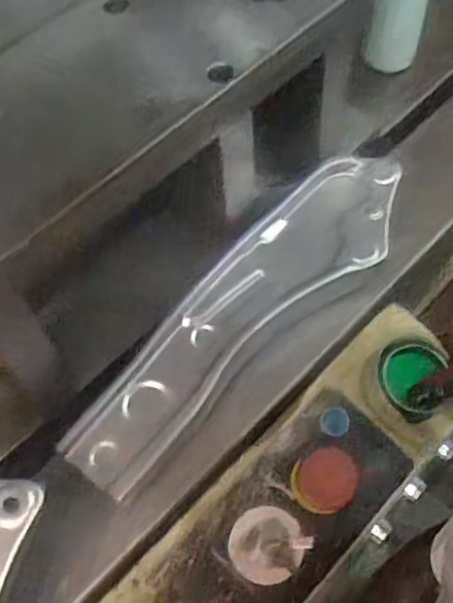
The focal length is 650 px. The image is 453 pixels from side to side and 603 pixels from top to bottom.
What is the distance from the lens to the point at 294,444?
0.62m

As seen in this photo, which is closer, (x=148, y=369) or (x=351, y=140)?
(x=148, y=369)

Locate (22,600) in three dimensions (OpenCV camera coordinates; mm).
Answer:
(-172, 251, 535)

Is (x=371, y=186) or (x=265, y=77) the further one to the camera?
(x=371, y=186)

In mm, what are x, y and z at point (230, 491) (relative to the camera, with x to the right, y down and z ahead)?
(3, 178, 598)

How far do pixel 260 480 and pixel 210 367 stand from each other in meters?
0.12

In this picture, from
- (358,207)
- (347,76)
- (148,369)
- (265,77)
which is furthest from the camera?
(347,76)

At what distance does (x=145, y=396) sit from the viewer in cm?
58.9

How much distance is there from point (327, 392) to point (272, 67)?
0.30m

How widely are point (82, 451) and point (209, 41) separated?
0.35m

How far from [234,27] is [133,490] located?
395 millimetres

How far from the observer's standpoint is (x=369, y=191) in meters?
0.69

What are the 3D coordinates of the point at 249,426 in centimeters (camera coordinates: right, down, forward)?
(2.2, 12.2, 62.9)

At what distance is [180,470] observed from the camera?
59.7 cm

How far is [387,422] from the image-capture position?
2.072ft

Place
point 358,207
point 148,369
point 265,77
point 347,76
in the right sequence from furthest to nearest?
point 347,76
point 358,207
point 148,369
point 265,77

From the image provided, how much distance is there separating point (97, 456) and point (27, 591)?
12.6 centimetres

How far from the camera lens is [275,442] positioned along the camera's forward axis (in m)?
0.62

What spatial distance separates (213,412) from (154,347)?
0.270 ft

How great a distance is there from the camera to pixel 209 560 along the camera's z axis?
57.1cm

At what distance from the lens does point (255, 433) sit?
2.063ft

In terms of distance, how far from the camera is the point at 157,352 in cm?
61.1
